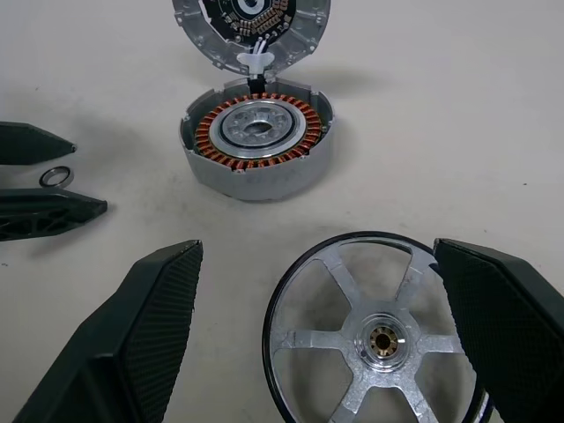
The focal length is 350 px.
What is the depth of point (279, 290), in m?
0.13
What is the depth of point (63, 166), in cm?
24.0
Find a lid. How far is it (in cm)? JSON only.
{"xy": [226, 28], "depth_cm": 22.0}
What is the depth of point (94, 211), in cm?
19.9
